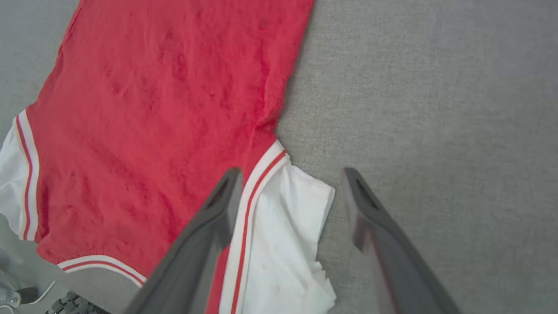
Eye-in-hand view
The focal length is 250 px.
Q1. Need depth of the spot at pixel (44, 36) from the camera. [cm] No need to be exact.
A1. About 35 centimeters.

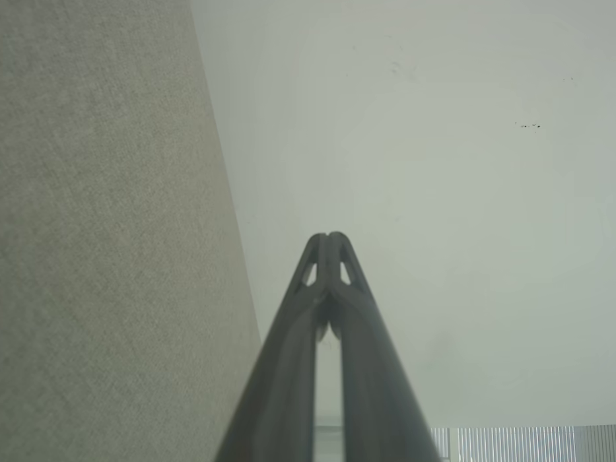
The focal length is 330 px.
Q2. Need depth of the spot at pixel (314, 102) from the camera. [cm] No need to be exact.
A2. About 54 centimeters.

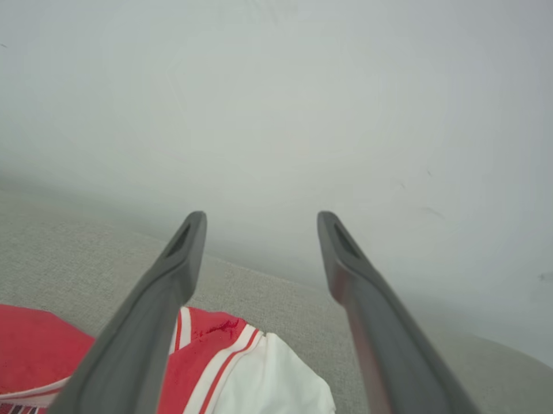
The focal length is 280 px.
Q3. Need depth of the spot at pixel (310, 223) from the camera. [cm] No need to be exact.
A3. About 43 centimeters.

